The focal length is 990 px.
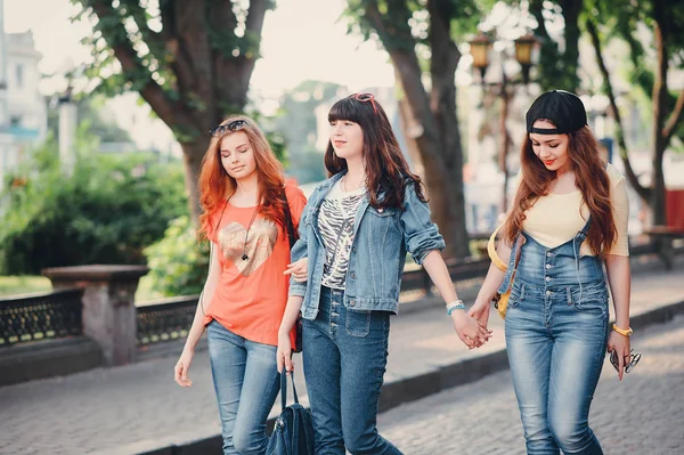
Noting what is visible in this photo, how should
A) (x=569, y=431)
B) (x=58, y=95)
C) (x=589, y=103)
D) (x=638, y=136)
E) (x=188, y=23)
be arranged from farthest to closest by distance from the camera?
(x=638, y=136) → (x=589, y=103) → (x=58, y=95) → (x=188, y=23) → (x=569, y=431)

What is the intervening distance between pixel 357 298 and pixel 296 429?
0.61 meters

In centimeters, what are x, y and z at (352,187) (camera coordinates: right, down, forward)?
(5, -17, 429)

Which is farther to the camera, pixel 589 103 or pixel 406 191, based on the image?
pixel 589 103

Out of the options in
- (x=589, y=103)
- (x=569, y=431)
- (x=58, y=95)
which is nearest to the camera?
(x=569, y=431)

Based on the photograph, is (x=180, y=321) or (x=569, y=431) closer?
(x=569, y=431)

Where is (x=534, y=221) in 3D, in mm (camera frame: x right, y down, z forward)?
(834, -25, 4316)

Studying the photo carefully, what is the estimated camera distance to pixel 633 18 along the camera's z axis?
25891 mm

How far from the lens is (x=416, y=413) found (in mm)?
7977

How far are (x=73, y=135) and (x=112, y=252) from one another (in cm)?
329

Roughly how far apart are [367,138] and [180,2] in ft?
28.5

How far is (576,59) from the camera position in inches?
813

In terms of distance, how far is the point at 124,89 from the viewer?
11859 mm

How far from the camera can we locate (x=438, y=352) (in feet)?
33.4

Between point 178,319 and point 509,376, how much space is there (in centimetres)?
355

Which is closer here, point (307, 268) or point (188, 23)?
point (307, 268)

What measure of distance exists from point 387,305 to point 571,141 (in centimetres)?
108

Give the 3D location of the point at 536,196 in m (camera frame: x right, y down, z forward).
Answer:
(0.85, -0.14, 4.37)

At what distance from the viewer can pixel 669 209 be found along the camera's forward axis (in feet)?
139

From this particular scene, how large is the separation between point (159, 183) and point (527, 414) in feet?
60.4

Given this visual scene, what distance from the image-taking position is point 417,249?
13.4ft

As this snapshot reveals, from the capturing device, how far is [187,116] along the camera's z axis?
12.2 metres

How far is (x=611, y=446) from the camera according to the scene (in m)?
6.42
